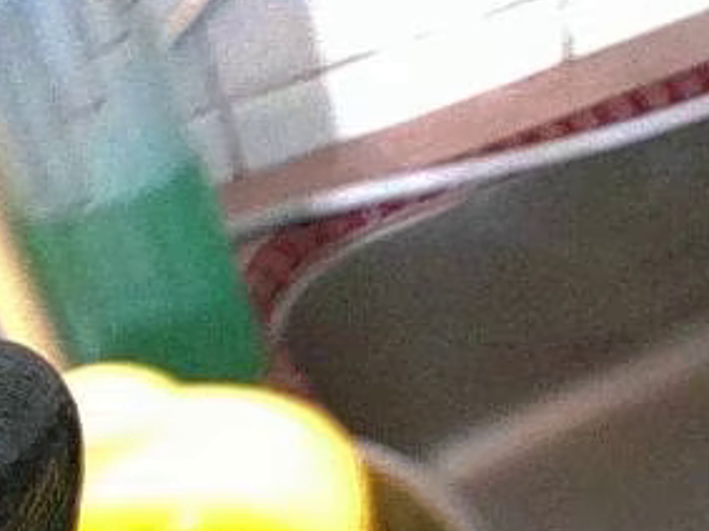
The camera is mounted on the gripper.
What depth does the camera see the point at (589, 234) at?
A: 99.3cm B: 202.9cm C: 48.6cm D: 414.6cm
C
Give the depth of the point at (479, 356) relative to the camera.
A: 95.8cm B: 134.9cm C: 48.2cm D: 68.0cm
C
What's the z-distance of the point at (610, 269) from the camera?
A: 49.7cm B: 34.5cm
A
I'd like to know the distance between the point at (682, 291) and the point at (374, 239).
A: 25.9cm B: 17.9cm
B
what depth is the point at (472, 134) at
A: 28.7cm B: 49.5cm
B
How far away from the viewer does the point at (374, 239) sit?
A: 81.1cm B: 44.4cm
B
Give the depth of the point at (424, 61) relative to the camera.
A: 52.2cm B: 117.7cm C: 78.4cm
A
